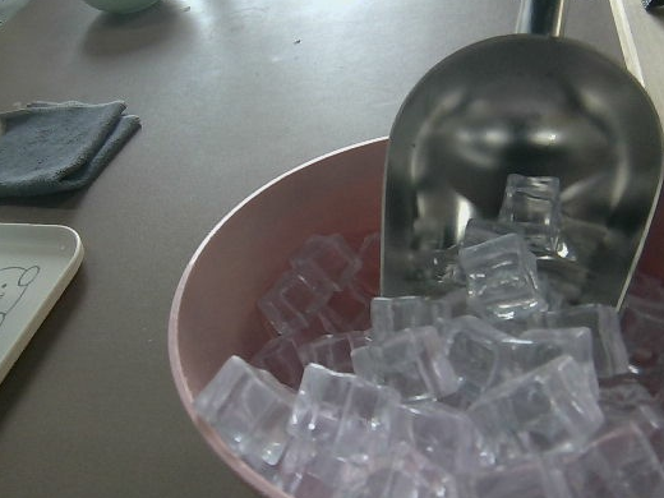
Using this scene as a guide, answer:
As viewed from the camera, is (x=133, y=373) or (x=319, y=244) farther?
(x=133, y=373)

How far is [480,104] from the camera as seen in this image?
0.233 m

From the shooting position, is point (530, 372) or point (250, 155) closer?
point (530, 372)

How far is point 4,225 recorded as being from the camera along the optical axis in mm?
426

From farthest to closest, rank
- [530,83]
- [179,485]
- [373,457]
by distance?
[179,485], [530,83], [373,457]

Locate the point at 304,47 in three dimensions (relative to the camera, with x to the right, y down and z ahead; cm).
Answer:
(-2.6, -18.7, 55.6)

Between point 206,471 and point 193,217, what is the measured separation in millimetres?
189

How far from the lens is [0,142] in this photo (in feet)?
1.734

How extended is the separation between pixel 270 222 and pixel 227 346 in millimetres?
58

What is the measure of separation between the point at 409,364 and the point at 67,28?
2.288 feet

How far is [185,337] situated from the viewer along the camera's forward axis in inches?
8.27

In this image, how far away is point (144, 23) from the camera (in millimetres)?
674

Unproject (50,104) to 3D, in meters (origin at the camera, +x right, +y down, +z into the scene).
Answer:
(-0.266, -0.137, 0.551)

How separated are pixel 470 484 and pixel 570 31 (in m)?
0.428

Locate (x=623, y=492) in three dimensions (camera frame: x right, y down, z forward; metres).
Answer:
(0.076, 0.063, 0.156)

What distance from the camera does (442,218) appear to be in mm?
238

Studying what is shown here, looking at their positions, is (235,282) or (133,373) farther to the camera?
(133,373)

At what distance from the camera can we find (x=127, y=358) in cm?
33.3

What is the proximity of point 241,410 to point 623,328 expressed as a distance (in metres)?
0.141

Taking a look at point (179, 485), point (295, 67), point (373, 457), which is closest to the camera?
point (373, 457)

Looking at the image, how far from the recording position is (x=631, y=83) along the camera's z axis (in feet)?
0.703

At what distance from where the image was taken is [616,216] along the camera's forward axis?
0.221 meters

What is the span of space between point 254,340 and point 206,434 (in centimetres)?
9.0
